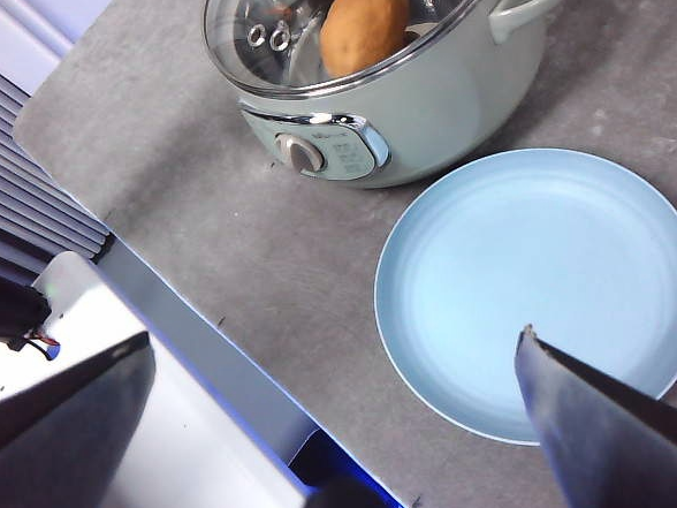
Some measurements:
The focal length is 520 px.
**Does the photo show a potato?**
Yes

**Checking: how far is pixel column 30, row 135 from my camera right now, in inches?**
27.9 inches

